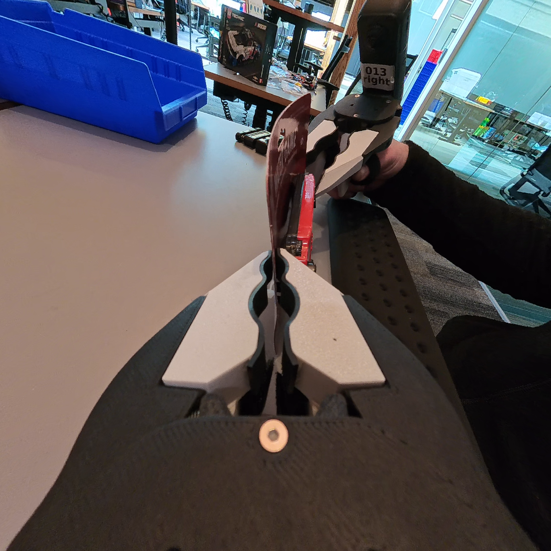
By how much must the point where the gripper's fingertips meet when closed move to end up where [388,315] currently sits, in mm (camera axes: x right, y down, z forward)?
(109, 54, 72)

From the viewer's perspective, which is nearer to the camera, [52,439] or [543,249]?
[52,439]

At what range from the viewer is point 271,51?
4.251 ft

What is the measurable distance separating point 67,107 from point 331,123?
39.7 cm

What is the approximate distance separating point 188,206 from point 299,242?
19.3 centimetres

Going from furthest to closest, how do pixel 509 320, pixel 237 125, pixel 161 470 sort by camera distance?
pixel 509 320
pixel 237 125
pixel 161 470

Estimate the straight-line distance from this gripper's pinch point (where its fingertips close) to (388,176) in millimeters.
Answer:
292

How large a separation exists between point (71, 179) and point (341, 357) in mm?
358

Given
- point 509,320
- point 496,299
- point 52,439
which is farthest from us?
point 496,299

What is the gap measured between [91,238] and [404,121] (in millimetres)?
5017

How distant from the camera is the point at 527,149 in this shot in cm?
351.9

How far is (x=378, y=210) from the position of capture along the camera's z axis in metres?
0.376

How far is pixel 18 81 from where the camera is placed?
13.10 inches

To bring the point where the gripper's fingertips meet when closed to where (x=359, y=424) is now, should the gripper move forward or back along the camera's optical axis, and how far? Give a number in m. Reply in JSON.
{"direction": "back", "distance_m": 0.101}

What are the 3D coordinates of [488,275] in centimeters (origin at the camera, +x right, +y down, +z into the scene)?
(33.4, 0.1, 36.3)

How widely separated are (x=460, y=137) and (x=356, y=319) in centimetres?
533.7

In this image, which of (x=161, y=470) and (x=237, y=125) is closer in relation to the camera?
(x=161, y=470)

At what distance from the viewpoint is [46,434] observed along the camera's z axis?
0.128 meters

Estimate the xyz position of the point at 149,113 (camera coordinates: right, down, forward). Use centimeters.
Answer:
(-18.5, -24.0, 34.2)

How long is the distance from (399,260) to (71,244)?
0.355 m

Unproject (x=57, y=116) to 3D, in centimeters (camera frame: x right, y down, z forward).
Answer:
(-34.0, -24.8, 36.1)

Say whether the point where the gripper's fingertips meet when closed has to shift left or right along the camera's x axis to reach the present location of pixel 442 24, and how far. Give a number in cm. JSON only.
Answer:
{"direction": "right", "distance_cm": 244.4}

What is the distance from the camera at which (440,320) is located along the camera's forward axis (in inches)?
55.11

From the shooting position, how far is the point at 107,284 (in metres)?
0.197

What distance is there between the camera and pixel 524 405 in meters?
0.197

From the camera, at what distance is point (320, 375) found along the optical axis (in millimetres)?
65

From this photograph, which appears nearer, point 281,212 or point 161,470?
point 161,470
